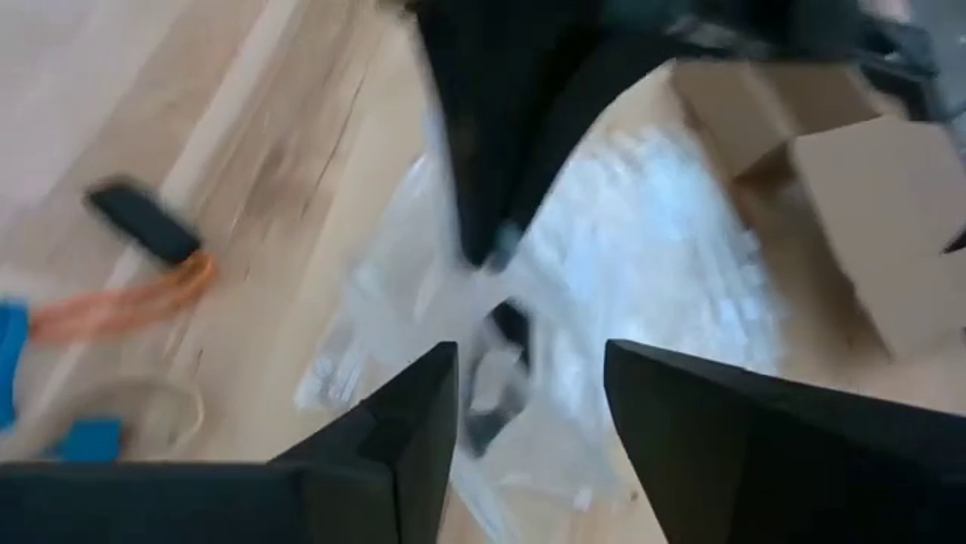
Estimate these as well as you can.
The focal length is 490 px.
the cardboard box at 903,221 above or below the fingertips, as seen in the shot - above
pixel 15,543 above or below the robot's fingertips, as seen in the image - below
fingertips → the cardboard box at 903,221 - 35.4 cm
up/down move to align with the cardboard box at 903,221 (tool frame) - 2.5 cm down
